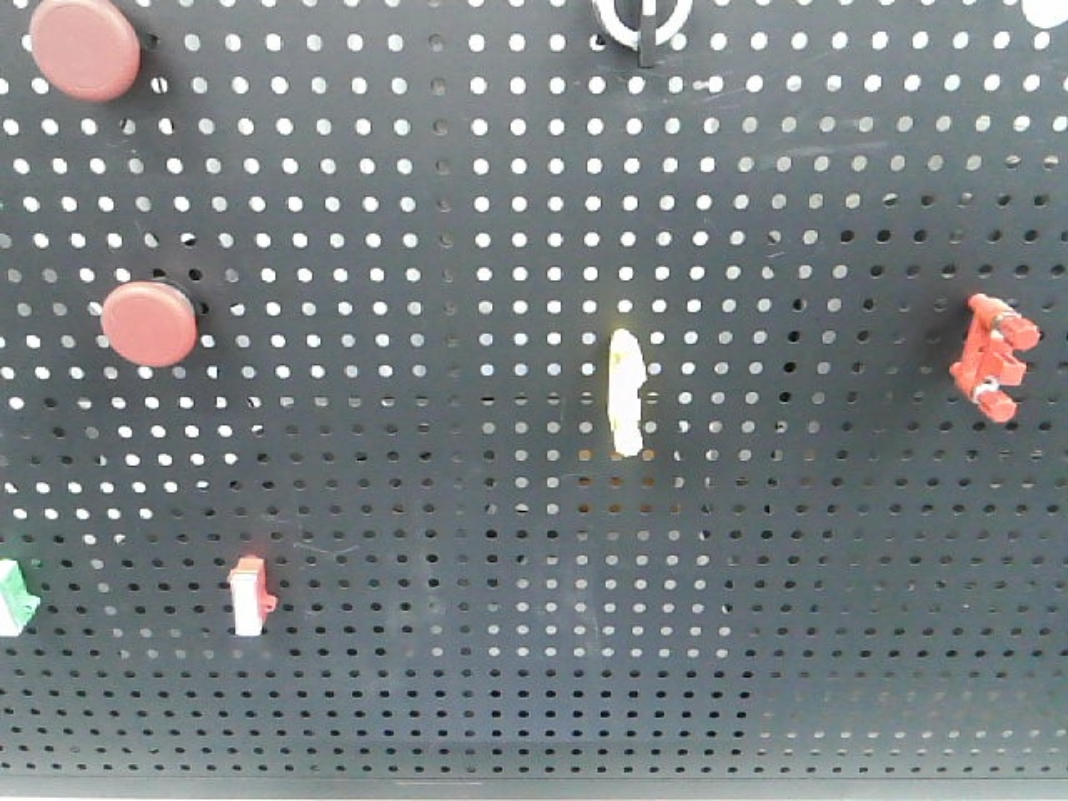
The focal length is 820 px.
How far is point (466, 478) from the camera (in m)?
0.412
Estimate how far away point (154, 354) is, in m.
0.356
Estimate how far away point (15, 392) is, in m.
0.387
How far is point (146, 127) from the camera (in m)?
0.336
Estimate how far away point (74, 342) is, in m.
0.377
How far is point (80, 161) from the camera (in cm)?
34.1
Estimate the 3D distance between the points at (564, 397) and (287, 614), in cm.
19.9
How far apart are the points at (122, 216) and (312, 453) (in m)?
0.135
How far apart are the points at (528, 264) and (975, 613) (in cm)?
31.3
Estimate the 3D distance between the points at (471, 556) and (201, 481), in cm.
14.2
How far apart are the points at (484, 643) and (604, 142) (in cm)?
27.5
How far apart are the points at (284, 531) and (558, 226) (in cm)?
21.2
